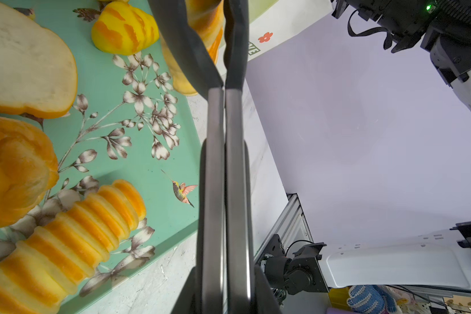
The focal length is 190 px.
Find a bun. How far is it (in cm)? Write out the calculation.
Location: (2, 169)
Edge pixels: (8, 118), (8, 225)
Size in pixels = 225 − 118 = 107 px
Actual size ≈ 8.5 cm
Depth = focal length × actual size / size in pixels = 190 × 8.5 / 107 = 15.1 cm
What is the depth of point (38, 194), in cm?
16.7
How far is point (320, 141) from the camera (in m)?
0.607
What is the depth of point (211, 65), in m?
0.086
